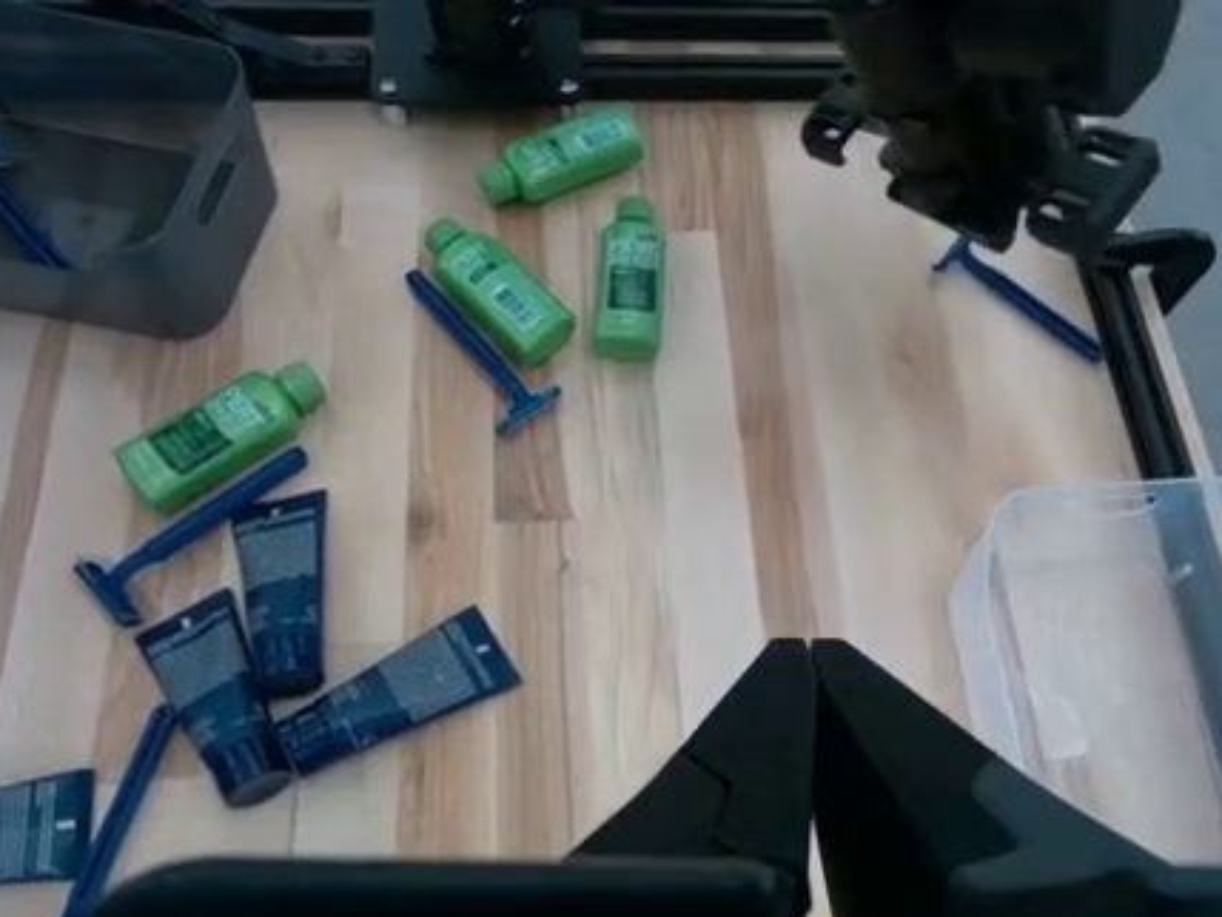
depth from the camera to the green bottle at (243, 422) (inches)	18.0
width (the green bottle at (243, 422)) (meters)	0.038
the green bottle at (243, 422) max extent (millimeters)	99
